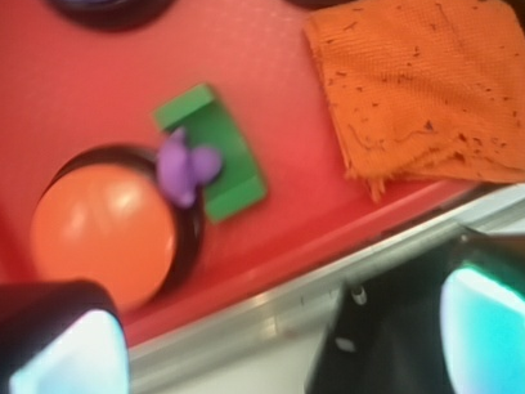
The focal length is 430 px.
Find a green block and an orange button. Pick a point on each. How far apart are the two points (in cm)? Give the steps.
Green block: pixel (196, 110), depth ≈ 19.8 cm
Orange button: pixel (104, 231), depth ≈ 19.5 cm
Difference across the image ≈ 7.0 cm
Depth difference = 19.8 - 19.5 = 0.3 cm
Total distance = √(difference across the image² + depth difference²) = √(7.0² + 0.3²) = 7.0 cm
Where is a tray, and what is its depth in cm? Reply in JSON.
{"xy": [13, 89], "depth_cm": 22.3}
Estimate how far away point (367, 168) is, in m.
0.191
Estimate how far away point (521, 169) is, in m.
0.205
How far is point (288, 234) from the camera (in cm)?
22.6
